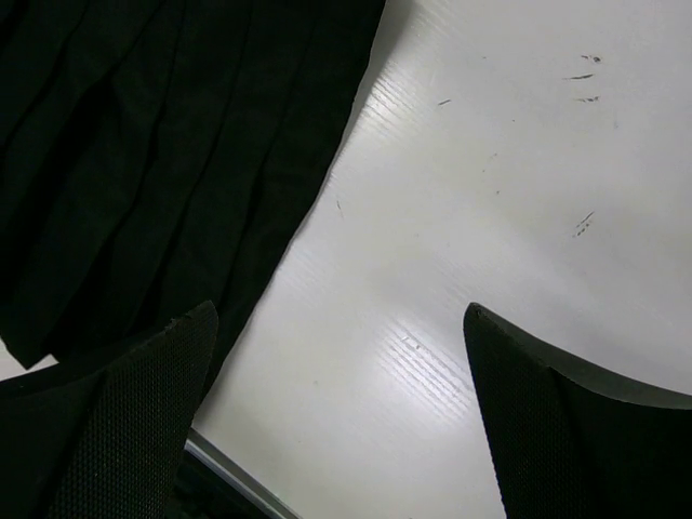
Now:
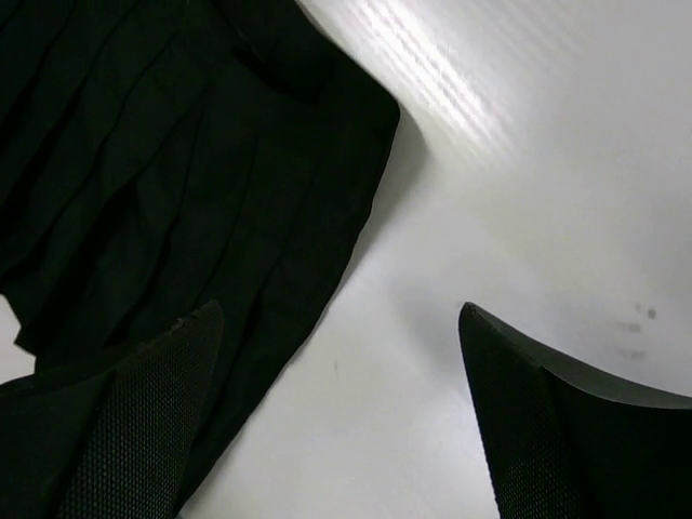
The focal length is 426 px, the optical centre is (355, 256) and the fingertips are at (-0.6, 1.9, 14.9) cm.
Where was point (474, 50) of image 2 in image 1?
out of view
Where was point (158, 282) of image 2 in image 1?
[147, 184]
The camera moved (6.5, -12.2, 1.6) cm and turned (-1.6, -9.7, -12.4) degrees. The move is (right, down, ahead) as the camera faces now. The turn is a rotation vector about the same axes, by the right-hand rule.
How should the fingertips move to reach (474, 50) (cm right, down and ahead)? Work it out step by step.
Same point in image 1: out of view, so can't triangulate
Depth by eye ≈ 21.1 cm
Right of the camera = (x - centre x) * depth / focal length = (474 - 355) * 21.1 / 426 = 5.9 cm
Down from the camera = (y - centre y) * depth / focal length = (50 - 256) * 21.1 / 426 = -10.2 cm
From the fingertips = (right, down, depth) - fingertips = (5.9, -10.2, 21.1) - (-0.6, 1.9, 14.9) = (6.5, -12.1, 6.2) cm
Between the fingers? no
